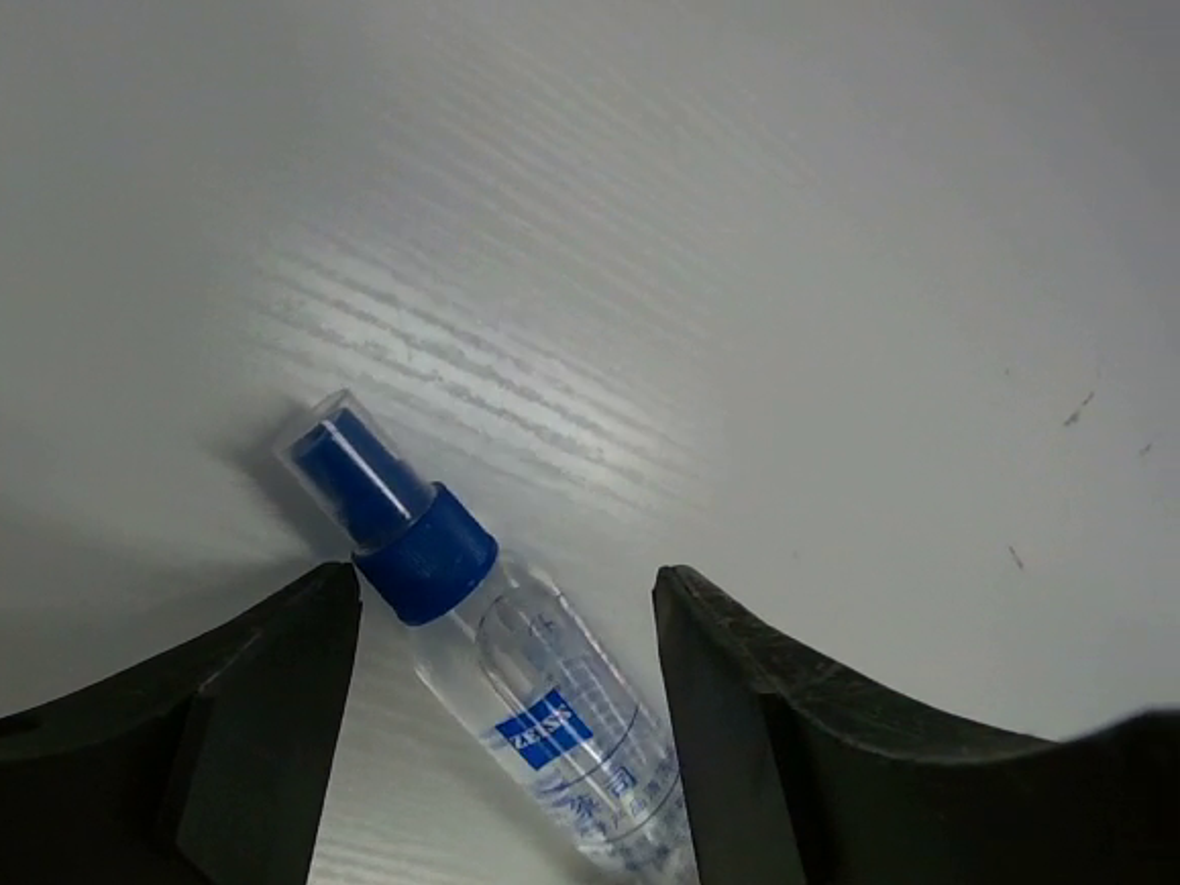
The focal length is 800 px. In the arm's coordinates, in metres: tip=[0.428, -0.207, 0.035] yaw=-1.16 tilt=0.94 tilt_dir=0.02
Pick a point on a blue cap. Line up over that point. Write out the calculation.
Blue cap: pixel (422, 557)
Where the gripper would land: (498, 578)
Gap right in the picture ≈ -0.016 m
Gap up in the picture ≈ 0.006 m
Picture right, in the arm's axes = (cos(yaw), sin(yaw)) = (cos(-1.16), sin(-1.16)) = (0.399, -0.917)
Picture up, in the arm's axes = (-sin(yaw), cos(yaw)) = (0.917, 0.399)
Move = gap right · picture right + gap up · picture up = -0.016 · (0.399, -0.917) + 0.006 · (0.917, 0.399) = (-0.001, 0.017) m
Goal = tip + move = (0.428, -0.207) + (-0.001, 0.017) = (0.427, -0.190) m
Length of the move = √((-0.001)² + 0.017²) = 0.017 m
Lined up before the move (within 0.02 m)? 0.017 < 0.02, so yes
